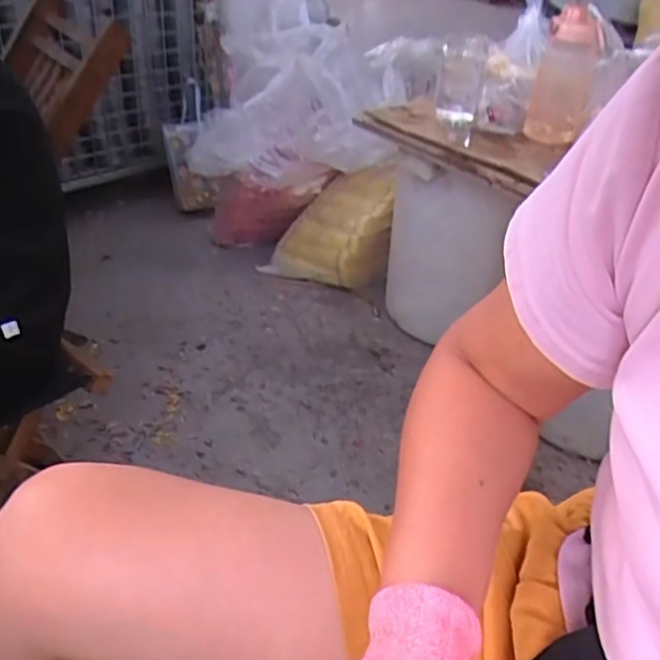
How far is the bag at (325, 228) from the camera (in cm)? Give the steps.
Opposite edges: (257, 267), (386, 266)
Actual size ≈ 30.8 cm
Size in pixels = √((386 - 257)² + (267 - 266)²) = 129 px
Focal length ≈ 670 px
Distance = focal length × actual size / size in pixels = 670 × 30.8 / 129 = 160.0 cm
